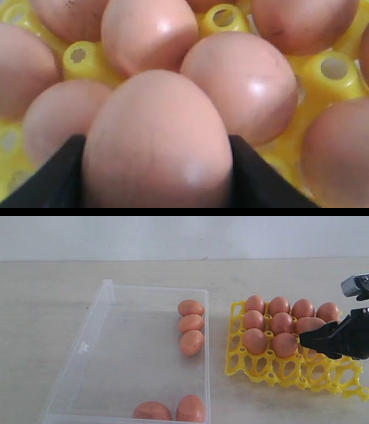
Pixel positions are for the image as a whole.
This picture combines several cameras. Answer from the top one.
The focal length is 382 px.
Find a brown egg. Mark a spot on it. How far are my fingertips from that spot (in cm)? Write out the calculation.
Where the fingertips would meet: pixel (156, 162), depth ≈ 12.0 cm
Brown egg: pixel (158, 162), depth ≈ 9.0 cm
Forward = object depth - fingertip depth = 9.0 - 12.0 = -3.0 cm
Right of the fingertips ≈ 0.1 cm
Down from the fingertips ≈ -0.8 cm
Total distance = sqrt(forward^2 + right^2 + down^2) = sqrt((-3.0)^2 + 0.1^2 + (-0.8)^2) = 3.1 cm
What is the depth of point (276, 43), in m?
0.164
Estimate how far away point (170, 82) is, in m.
0.105
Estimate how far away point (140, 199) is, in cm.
9.0
